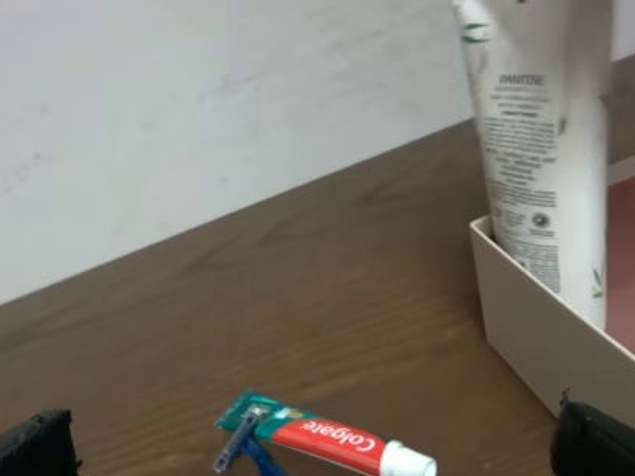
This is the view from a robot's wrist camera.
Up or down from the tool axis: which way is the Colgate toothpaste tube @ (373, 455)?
Down.
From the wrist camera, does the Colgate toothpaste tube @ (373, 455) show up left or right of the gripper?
Right.
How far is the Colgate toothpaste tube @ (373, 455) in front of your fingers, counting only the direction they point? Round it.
12 cm.
